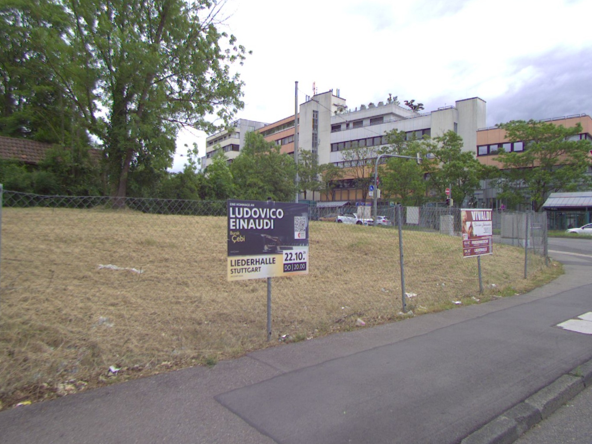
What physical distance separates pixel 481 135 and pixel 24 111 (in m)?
62.2

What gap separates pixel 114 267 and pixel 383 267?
5547mm

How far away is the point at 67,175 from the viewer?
22897mm

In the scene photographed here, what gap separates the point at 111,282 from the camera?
603cm

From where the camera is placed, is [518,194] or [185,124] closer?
[185,124]

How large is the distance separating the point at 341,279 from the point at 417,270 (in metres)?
2.35

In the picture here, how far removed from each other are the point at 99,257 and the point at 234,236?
11.9 feet

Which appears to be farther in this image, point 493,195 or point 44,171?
point 493,195

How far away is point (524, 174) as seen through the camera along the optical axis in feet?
187

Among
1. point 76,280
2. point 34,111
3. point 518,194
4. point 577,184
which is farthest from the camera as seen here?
point 518,194

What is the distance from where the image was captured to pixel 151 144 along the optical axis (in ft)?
55.2

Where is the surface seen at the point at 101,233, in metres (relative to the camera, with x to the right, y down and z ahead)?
(-4.08, 0.23, 8.81)

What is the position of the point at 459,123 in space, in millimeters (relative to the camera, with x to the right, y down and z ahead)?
(25898, -15075, 70073)

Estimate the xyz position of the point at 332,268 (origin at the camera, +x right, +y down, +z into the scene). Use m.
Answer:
(0.75, 0.92, 8.88)

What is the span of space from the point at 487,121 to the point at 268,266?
243ft

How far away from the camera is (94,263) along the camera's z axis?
663 centimetres

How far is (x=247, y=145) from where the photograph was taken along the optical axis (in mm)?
34404

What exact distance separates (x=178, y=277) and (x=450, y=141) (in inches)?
2363

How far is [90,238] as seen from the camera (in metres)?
8.09

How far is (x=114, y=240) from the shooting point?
27.0 ft

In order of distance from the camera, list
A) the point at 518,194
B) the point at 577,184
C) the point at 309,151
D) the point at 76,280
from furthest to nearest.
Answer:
the point at 309,151
the point at 518,194
the point at 577,184
the point at 76,280

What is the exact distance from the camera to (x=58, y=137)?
25.3 metres

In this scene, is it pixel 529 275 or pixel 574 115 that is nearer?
pixel 529 275
